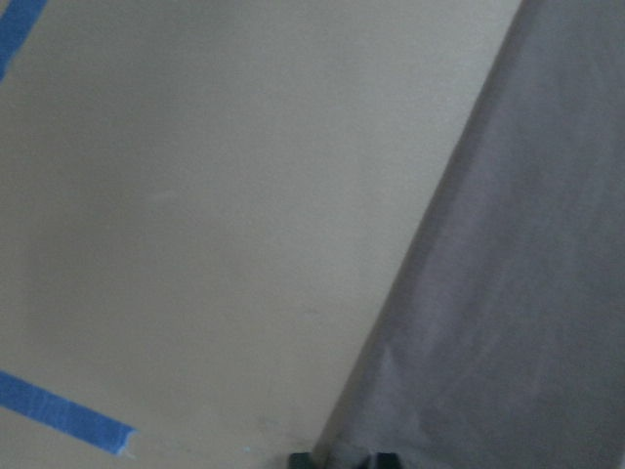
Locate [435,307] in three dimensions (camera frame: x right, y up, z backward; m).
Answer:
(0.044, -0.025, -0.163)

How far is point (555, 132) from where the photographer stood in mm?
171

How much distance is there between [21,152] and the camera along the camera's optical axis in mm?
149

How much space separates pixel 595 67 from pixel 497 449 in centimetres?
14.8

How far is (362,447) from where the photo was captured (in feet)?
0.521

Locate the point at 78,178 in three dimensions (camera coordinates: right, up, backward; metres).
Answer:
(-0.078, 0.020, -0.151)

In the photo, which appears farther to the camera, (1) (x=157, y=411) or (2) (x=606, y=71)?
(2) (x=606, y=71)

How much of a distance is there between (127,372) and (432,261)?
0.111 metres

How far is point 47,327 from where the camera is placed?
0.148 metres

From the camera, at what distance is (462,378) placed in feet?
0.536

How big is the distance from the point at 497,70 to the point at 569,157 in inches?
1.68

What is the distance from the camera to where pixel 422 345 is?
0.532 feet

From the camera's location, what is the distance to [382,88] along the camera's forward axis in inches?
6.44

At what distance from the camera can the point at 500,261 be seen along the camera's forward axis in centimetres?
16.7

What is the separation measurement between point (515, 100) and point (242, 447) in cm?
15.9

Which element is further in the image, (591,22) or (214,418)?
(591,22)

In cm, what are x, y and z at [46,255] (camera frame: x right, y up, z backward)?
(-8.7, -0.6, -14.9)

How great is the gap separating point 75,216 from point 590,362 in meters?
0.191

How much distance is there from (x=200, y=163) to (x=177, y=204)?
16 millimetres

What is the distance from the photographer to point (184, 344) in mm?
153

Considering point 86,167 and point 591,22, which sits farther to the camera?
point 591,22
